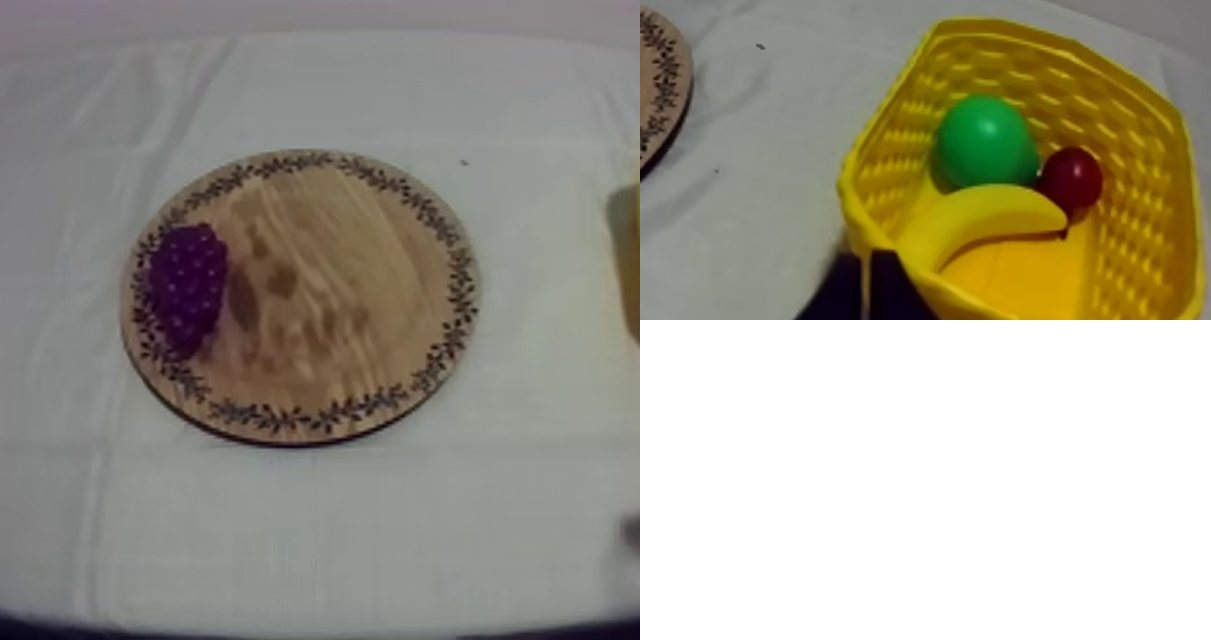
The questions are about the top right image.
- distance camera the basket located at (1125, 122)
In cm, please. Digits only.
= 35.3
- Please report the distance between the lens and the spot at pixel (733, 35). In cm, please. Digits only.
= 45.1
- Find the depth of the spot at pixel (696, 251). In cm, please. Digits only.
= 29.5
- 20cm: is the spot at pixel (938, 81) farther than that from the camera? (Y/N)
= Y
